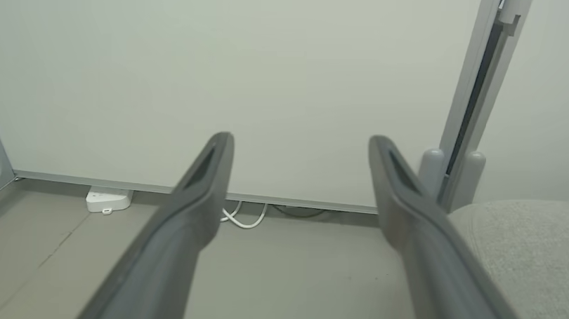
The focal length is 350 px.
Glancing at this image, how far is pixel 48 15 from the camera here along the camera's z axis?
58.4 cm

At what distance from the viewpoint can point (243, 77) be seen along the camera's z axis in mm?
604

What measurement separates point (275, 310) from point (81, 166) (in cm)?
51.8

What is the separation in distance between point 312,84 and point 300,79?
23 millimetres

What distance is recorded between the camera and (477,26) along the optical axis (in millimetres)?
501

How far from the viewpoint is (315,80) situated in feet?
1.931

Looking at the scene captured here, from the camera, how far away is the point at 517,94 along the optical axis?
0.553 meters

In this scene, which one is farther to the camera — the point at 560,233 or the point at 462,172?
the point at 462,172

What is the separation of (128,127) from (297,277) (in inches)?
17.62

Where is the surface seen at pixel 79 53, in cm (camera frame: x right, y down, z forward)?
(-37.3, -19.2, 61.9)

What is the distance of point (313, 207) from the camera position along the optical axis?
0.761m

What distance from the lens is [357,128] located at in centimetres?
63.3

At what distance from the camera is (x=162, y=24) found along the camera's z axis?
567mm

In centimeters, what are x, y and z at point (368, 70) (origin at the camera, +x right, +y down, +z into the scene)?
(14.2, -15.2, 56.6)

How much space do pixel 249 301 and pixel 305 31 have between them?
487 mm

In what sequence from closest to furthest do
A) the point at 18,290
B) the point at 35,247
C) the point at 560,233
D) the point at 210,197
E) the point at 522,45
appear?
1. the point at 210,197
2. the point at 560,233
3. the point at 522,45
4. the point at 18,290
5. the point at 35,247

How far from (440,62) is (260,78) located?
307 millimetres

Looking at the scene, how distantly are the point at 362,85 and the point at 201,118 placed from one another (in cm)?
30.8

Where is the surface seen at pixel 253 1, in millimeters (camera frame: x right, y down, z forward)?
(-49, -252, 525)

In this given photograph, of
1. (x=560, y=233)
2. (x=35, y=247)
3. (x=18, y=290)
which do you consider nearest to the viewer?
(x=560, y=233)

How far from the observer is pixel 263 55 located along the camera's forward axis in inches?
22.65

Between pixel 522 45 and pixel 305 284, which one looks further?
pixel 305 284

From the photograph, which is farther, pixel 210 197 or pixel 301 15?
pixel 301 15
